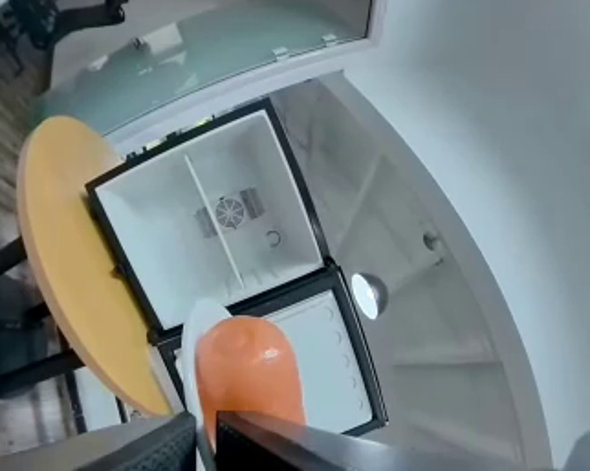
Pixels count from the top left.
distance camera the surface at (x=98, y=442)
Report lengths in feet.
0.2 ft.

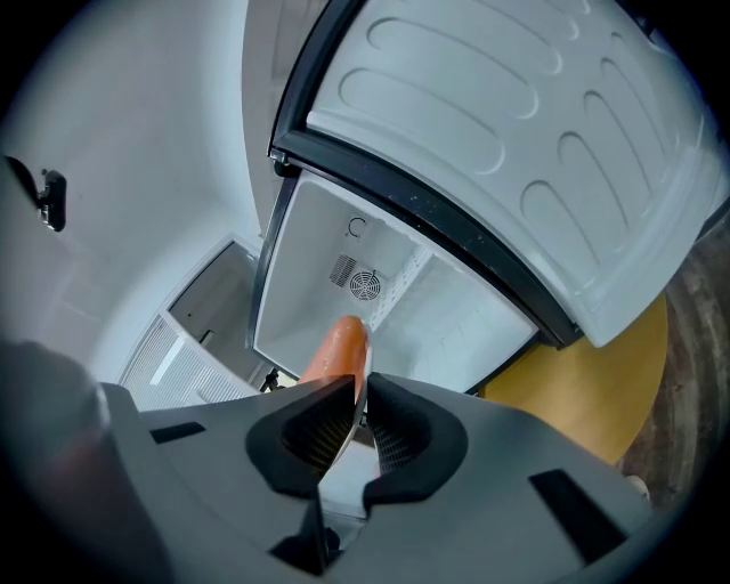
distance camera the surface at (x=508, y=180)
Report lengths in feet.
0.3 ft.

